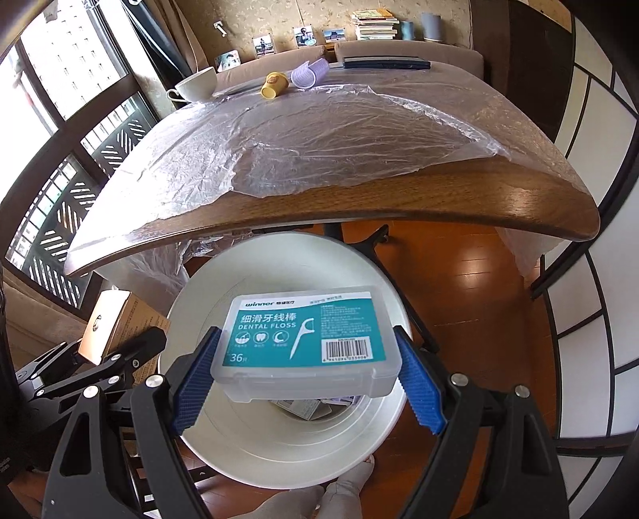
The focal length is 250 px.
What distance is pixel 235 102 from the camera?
1.105 ft

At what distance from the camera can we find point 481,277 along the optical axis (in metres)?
0.896

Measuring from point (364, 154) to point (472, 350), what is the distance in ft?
3.063

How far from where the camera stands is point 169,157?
28.0 cm

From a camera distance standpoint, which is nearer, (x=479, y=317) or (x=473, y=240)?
(x=479, y=317)

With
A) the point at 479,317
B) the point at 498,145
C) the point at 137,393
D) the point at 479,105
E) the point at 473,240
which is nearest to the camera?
the point at 137,393

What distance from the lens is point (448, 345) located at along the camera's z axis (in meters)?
0.809

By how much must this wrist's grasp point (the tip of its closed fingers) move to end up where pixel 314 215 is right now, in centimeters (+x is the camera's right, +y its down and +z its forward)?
(0.4, -7.3, 3.4)

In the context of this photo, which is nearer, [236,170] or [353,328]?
[353,328]

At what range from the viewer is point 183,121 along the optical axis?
364 millimetres

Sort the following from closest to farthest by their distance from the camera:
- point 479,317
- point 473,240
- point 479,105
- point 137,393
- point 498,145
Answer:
1. point 137,393
2. point 498,145
3. point 479,105
4. point 479,317
5. point 473,240

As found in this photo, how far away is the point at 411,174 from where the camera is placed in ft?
0.525

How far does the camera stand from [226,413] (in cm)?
25.5

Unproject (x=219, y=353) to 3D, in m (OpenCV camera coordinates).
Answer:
(-0.038, 0.036, 0.096)

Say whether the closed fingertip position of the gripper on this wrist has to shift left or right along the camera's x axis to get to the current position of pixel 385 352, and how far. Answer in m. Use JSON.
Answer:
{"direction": "right", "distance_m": 0.030}

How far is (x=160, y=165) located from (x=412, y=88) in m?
0.361

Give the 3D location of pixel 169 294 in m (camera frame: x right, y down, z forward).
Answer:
(-0.338, 0.060, 0.530)

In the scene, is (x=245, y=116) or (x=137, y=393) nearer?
(x=137, y=393)

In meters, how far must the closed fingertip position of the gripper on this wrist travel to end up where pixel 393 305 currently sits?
0.112

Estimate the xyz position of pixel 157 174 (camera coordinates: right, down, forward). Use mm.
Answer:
(-198, -126, 262)

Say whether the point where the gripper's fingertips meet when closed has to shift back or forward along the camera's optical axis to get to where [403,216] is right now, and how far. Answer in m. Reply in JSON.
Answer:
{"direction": "forward", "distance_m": 0.021}

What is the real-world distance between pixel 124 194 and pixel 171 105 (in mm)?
1457

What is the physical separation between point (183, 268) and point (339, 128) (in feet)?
2.069

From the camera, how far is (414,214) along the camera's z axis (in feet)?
0.482

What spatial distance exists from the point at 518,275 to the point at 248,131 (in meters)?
1.223

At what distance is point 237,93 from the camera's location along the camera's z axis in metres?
0.368
